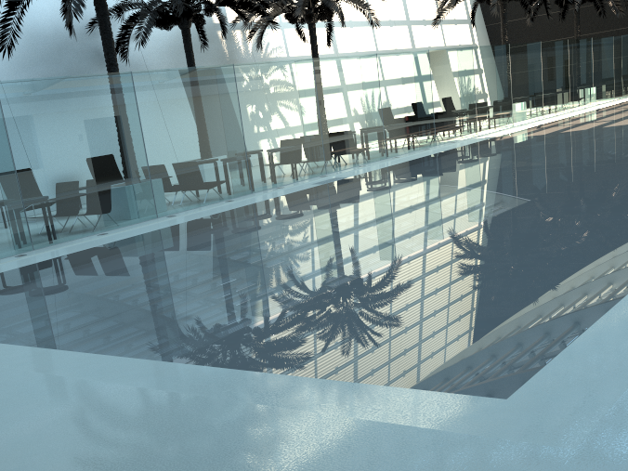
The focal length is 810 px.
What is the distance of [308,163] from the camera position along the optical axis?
19336 millimetres

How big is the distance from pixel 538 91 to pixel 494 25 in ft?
44.4

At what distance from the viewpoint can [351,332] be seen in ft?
19.9

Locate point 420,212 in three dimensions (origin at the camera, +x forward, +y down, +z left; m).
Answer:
(11.81, -0.31, -1.51)

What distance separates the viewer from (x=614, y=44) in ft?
124

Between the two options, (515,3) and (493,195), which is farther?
(515,3)

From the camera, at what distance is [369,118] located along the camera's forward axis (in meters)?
21.5

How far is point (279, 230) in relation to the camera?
1188 cm

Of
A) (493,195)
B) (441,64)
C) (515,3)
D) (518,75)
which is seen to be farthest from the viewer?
(515,3)

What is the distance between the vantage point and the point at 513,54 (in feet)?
94.7

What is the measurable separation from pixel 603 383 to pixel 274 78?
14.8 metres

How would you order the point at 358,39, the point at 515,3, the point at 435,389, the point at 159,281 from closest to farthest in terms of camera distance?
the point at 435,389, the point at 159,281, the point at 358,39, the point at 515,3

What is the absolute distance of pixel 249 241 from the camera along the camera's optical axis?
37.0 feet

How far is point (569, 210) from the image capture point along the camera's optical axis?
10236 mm

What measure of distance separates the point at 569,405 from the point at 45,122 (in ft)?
36.9

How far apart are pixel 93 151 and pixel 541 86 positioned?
2094 cm

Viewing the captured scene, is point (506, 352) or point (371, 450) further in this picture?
point (506, 352)

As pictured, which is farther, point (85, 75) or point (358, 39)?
point (358, 39)

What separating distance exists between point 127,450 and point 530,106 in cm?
2801

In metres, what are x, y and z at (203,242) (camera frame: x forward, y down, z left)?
(11.70, 0.11, 1.58)

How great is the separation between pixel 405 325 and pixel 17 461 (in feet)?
9.85

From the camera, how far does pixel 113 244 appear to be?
1284 centimetres

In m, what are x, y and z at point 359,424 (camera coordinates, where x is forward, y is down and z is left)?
(4.13, 0.97, -0.24)
